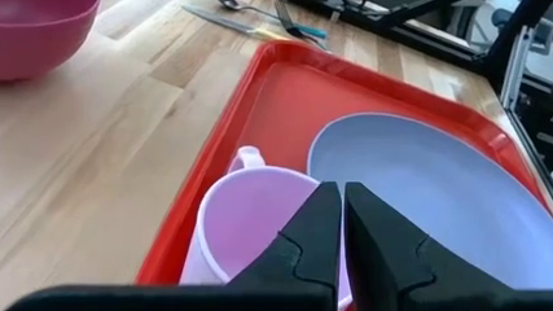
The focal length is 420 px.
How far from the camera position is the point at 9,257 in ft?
0.836

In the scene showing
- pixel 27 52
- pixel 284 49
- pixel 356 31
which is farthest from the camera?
pixel 356 31

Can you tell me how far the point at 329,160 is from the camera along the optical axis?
1.241 feet

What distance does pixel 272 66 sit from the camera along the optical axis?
20.66 inches

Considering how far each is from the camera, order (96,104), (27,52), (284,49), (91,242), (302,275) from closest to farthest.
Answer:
(302,275) < (91,242) < (27,52) < (96,104) < (284,49)

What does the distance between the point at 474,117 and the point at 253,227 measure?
427mm

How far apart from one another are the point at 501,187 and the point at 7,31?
0.453m

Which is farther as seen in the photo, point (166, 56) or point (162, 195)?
point (166, 56)

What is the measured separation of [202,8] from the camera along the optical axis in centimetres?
59.9

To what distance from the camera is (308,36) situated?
0.633 metres

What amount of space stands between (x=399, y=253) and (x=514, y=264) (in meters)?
0.358

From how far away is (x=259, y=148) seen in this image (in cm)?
39.6

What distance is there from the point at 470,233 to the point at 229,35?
37.9cm

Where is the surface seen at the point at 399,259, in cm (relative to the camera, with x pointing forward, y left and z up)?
(6.6, -1.9, -1.6)

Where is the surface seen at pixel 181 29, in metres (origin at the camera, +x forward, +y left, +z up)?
(0.531, 0.118, 0.160)

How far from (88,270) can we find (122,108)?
16.5 cm

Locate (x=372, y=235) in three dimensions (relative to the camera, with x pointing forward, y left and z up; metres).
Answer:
(0.075, -0.017, -0.014)

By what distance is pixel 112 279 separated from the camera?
0.263 meters

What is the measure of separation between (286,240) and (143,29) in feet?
1.586

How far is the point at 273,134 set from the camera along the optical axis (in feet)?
1.373

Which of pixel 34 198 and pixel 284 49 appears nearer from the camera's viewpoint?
pixel 34 198

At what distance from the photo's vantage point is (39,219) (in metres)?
0.278

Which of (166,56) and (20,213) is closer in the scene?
(20,213)
